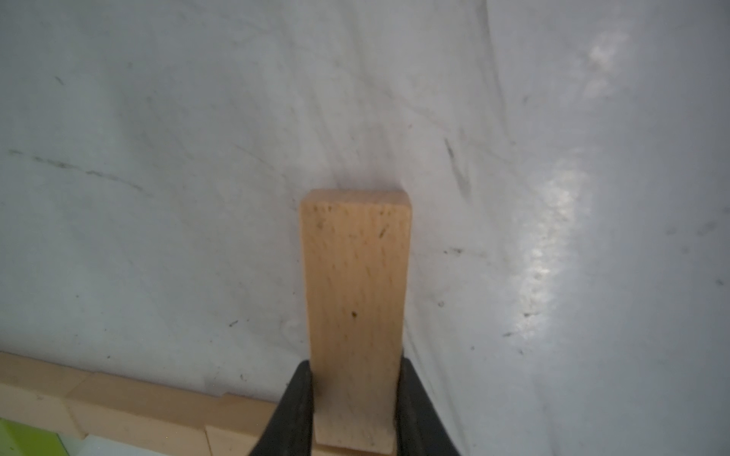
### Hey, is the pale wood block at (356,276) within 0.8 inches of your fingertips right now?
no

